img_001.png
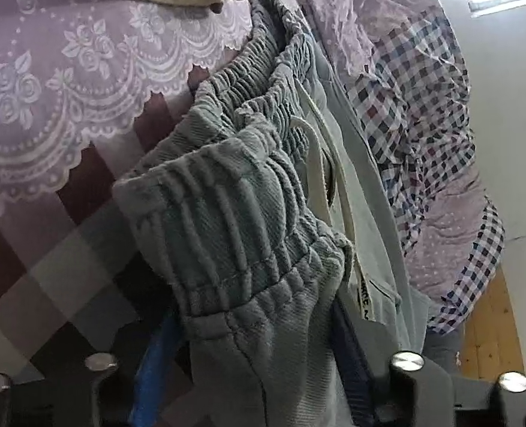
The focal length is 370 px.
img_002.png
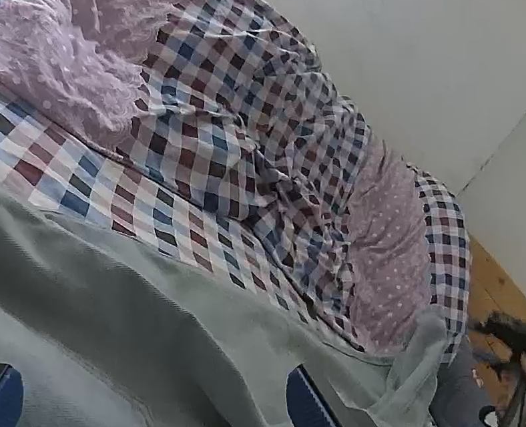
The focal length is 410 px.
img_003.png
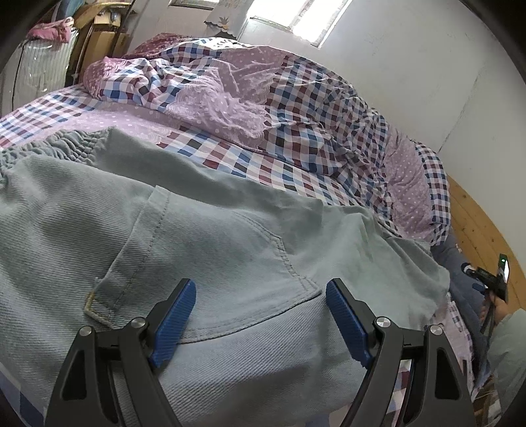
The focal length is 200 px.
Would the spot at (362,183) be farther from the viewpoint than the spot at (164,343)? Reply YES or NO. YES
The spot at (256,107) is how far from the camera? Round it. 19 inches
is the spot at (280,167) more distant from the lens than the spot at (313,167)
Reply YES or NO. NO
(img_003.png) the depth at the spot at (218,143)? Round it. 15 inches
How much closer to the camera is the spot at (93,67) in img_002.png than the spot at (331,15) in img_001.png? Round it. 5 inches
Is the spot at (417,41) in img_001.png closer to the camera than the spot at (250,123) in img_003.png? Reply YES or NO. NO
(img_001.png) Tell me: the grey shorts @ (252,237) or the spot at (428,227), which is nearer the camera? the grey shorts @ (252,237)
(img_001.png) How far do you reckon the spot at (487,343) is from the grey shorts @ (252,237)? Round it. 63 inches
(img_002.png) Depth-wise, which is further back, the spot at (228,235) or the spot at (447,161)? the spot at (447,161)
